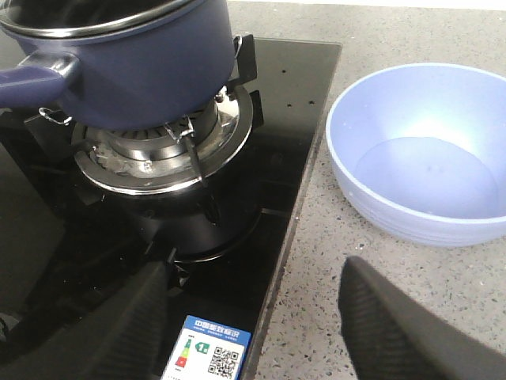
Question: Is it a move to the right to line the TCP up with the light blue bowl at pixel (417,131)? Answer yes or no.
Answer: Yes.

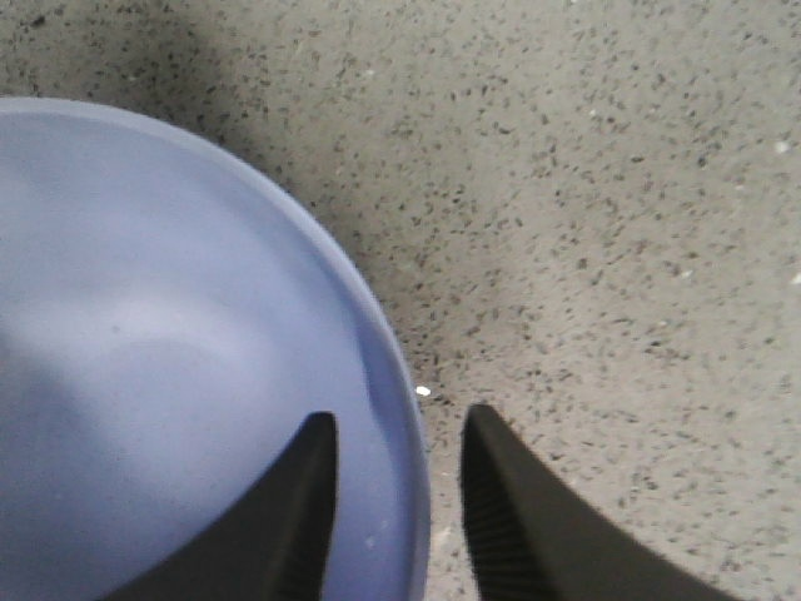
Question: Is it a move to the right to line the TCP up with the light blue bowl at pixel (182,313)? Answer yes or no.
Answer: No.

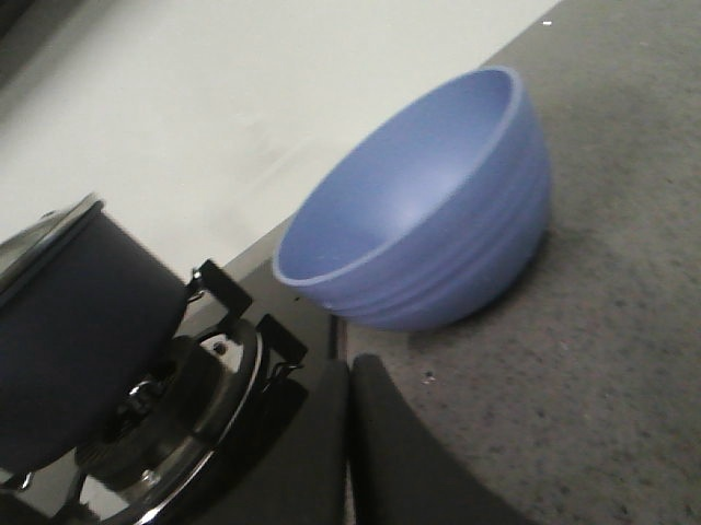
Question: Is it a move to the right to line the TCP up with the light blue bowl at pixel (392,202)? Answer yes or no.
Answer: Yes.

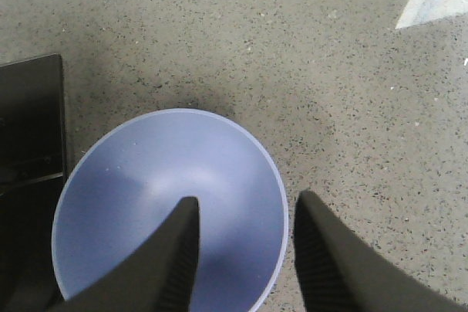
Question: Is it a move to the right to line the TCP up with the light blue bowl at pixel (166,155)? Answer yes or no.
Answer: No.

